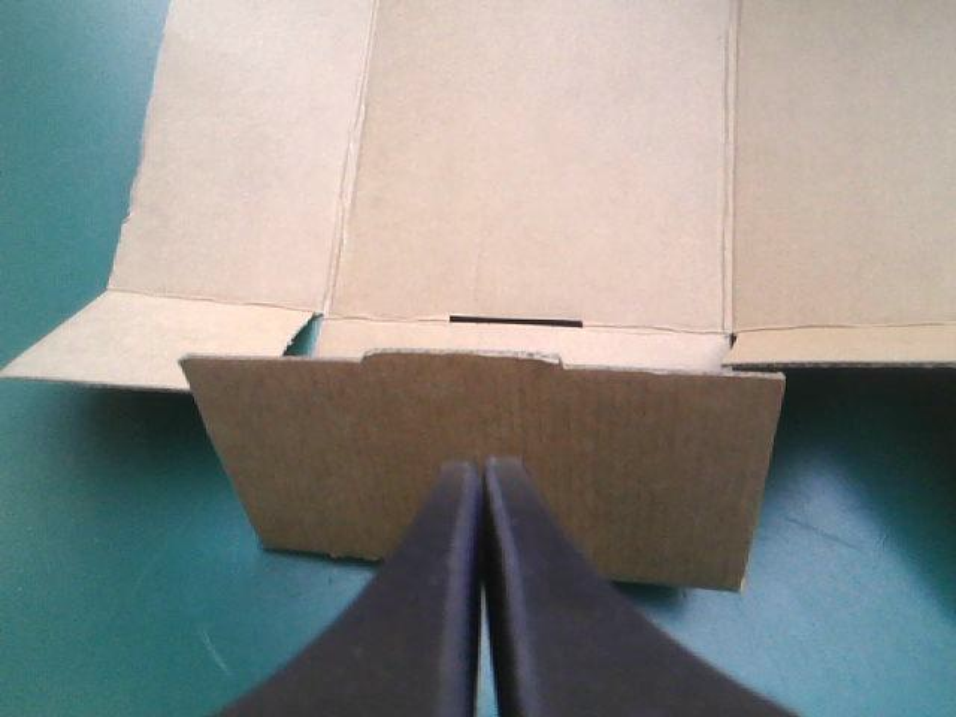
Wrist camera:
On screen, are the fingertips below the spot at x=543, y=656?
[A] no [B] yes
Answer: A
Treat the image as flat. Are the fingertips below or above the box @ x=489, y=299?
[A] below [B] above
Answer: A
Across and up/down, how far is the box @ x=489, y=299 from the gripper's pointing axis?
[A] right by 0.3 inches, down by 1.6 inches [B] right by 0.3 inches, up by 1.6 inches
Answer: A
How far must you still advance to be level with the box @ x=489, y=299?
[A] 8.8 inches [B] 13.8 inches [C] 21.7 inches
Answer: A
